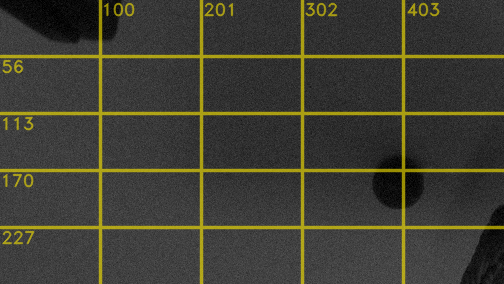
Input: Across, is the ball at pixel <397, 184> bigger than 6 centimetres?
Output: no
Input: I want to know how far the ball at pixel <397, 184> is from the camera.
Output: Roughly 47.9 centimetres.
